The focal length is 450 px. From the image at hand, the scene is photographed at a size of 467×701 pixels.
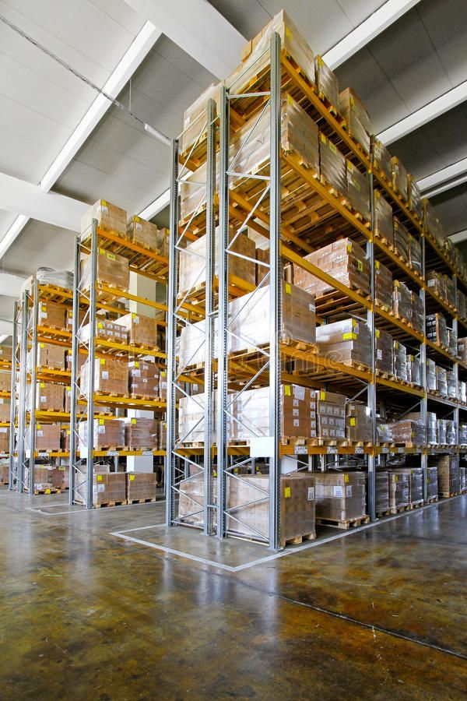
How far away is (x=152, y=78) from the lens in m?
8.65

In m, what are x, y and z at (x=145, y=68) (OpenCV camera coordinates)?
(-1.64, -5.29, 8.48)

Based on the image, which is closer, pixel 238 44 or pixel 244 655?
pixel 244 655

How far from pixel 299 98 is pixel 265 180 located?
1465mm

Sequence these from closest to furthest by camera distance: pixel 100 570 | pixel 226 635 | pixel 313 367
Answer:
1. pixel 226 635
2. pixel 100 570
3. pixel 313 367

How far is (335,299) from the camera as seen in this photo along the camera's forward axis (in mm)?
7844

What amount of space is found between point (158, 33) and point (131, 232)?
379 cm

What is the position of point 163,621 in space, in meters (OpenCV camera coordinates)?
(-0.51, 1.96, 3.28)

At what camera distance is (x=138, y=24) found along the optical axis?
25.2ft

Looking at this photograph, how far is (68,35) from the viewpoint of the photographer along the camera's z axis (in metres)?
7.85

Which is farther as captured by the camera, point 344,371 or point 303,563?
point 344,371

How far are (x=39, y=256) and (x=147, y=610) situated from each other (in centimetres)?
1492

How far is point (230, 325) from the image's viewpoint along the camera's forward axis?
6.38 metres

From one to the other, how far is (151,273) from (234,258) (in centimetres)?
498

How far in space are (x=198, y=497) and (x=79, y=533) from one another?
5.74 feet

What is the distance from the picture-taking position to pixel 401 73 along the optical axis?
27.9 ft

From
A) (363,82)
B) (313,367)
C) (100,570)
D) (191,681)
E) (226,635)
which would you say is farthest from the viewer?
(363,82)

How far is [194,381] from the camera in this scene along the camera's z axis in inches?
299

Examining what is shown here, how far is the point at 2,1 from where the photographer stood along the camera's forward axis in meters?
7.16

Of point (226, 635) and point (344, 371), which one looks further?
point (344, 371)

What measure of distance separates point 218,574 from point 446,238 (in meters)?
10.8

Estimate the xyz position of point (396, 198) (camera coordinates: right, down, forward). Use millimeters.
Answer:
(3252, -3035, 9000)

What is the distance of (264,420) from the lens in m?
5.64
